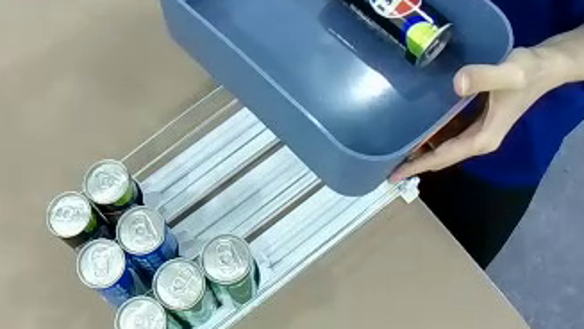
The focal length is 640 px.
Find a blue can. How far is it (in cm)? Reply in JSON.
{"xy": [104, 270], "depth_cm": 63.8}
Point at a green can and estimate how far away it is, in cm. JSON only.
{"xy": [227, 258], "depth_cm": 63.1}
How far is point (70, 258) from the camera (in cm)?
80.2
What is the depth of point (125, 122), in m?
0.856
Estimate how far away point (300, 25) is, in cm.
59.3
